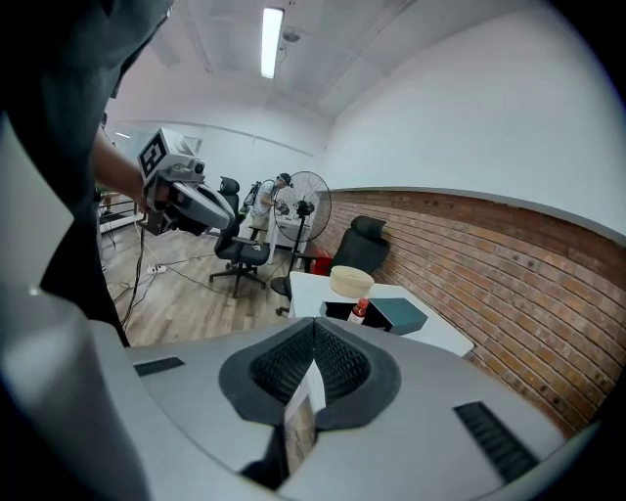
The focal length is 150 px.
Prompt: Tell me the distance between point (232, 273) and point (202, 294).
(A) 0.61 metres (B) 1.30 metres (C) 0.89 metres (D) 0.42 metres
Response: (D)

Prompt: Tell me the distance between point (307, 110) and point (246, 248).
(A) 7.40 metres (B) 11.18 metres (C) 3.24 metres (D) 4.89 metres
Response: (C)

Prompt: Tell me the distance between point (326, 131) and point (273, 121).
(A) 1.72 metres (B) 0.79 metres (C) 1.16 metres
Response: (C)

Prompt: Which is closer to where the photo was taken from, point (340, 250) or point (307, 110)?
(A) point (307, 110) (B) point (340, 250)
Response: (B)

